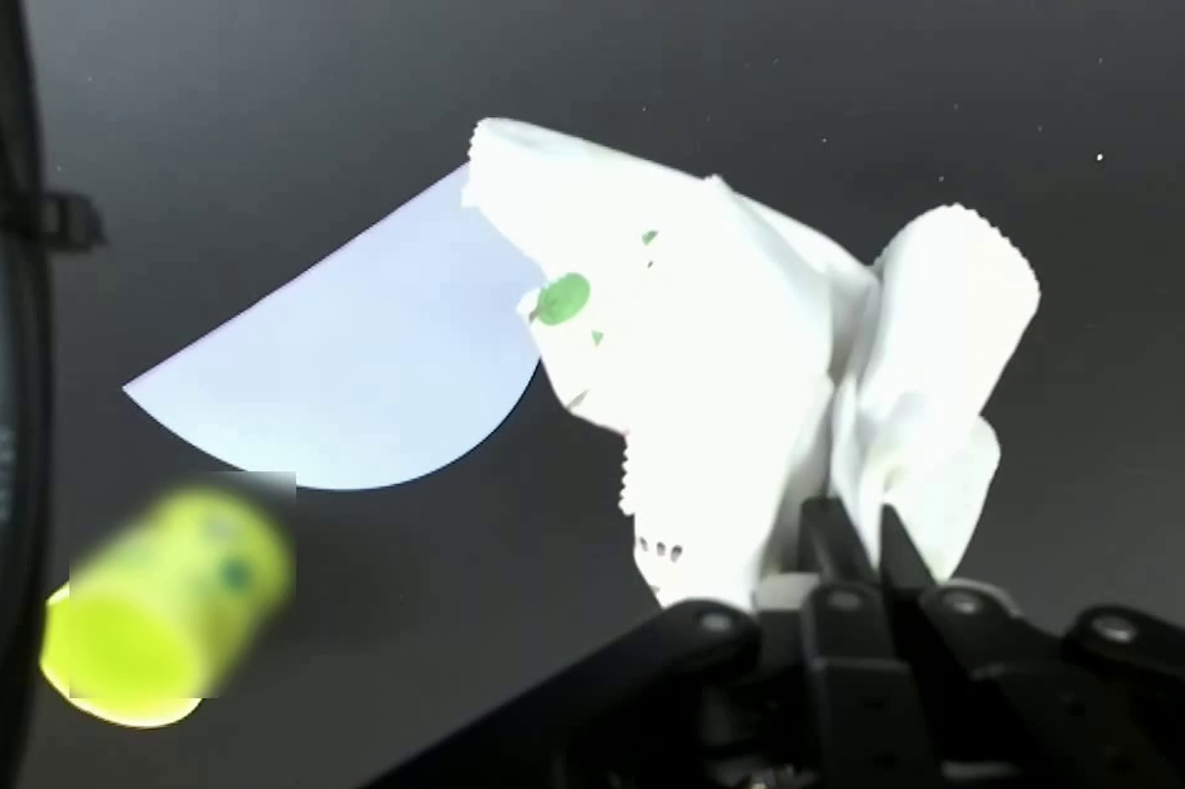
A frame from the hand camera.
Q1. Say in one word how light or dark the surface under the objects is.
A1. Dark

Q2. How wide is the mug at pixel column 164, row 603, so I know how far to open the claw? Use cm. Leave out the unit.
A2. 9.1

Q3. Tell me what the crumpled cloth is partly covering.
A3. The pale half-round flat piece

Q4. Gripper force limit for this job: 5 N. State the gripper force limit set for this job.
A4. 5 N

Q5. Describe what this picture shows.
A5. A black robotic gripper is at a crumpled white cloth with green marks, near a pale half-round flat piece and a yellow-green cup-like object on a dark surface.

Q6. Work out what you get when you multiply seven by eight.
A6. Seven multiplied by eight is 56.

